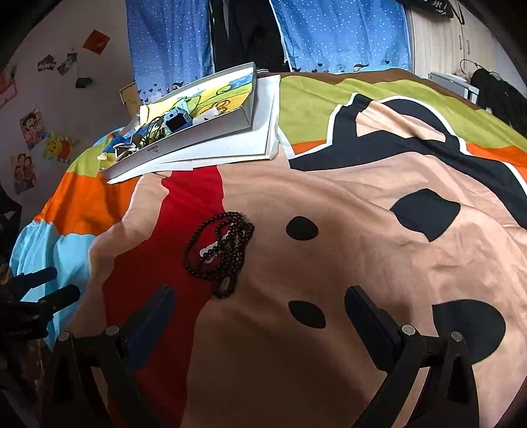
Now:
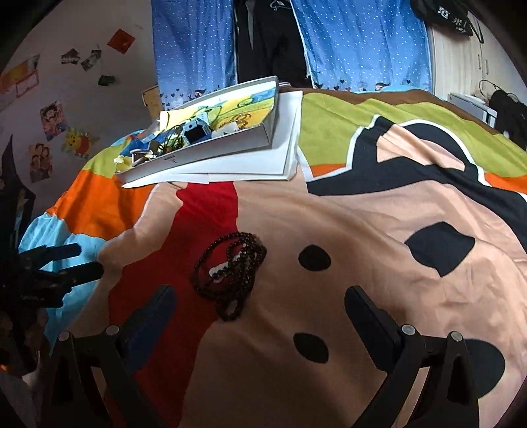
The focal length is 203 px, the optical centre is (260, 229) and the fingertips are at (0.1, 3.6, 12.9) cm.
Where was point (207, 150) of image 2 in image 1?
[189, 137]
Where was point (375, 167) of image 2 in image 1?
[356, 142]
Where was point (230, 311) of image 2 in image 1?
[223, 289]
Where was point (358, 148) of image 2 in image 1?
[338, 125]
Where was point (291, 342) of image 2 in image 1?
[287, 310]
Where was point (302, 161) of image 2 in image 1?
[283, 140]
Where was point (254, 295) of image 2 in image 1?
[245, 269]
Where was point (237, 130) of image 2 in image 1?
[217, 115]
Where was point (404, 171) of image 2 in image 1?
[384, 144]
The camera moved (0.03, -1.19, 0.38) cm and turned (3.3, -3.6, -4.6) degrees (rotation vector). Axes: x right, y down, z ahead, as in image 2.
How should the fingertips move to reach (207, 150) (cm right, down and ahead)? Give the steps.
Same point in image 1: (189, 137)
Lens distortion: too large to triangulate
Depth ≈ 28.1 cm
Right of the camera ≈ -7.9 cm
Down from the camera ≈ -11.9 cm
From the fingertips = (right, down, depth) - fingertips = (-7.9, -11.9, 28.1) - (0.1, 3.6, 12.9) = (-8.0, -15.5, 15.2) cm
Would the fingertips close on that exact spot? no
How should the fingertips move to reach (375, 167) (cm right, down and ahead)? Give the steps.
Same point in image 1: (356, 142)
Lens distortion: too large to triangulate
Depth ≈ 23.3 cm
Right of the camera ≈ 15.6 cm
Down from the camera ≈ -8.3 cm
From the fingertips = (right, down, depth) - fingertips = (15.6, -8.3, 23.3) - (0.1, 3.6, 12.9) = (15.5, -11.9, 10.4) cm
Would the fingertips close on that exact spot? no
